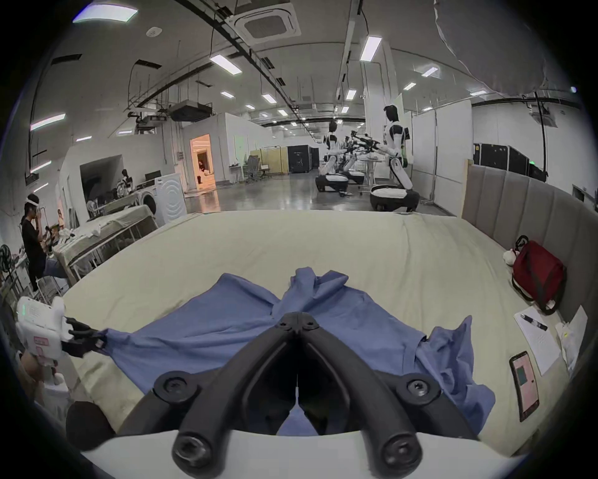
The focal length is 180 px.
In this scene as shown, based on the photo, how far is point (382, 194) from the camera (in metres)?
2.188

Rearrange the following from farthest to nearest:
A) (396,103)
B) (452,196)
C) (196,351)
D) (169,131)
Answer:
(169,131), (396,103), (452,196), (196,351)

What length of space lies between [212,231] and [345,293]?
714 millimetres

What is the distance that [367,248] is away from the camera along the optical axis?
57.5cm

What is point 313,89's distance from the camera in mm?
6277

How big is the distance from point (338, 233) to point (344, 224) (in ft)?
0.360

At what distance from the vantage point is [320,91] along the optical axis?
20.728 feet

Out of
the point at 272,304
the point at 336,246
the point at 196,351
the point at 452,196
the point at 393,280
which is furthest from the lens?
the point at 452,196

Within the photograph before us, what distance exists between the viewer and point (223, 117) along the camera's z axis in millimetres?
5441

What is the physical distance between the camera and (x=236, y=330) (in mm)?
299

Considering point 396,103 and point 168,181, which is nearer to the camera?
point 168,181

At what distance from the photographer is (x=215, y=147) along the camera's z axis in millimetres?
6034

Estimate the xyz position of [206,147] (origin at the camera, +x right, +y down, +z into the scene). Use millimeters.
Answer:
(-4038, -4016, 6306)

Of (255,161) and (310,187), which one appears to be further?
(255,161)

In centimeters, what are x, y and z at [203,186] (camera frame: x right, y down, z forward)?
(-415.6, -229.2, 675.4)

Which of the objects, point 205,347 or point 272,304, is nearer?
point 205,347

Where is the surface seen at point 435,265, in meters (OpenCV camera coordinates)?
(0.421, 0.081, 0.436)

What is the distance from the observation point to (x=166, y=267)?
517mm

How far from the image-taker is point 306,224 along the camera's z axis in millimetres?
813

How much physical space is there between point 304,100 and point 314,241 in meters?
8.956

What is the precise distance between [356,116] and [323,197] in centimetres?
619.0

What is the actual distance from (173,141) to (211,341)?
8510 mm

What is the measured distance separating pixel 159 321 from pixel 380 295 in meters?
0.520
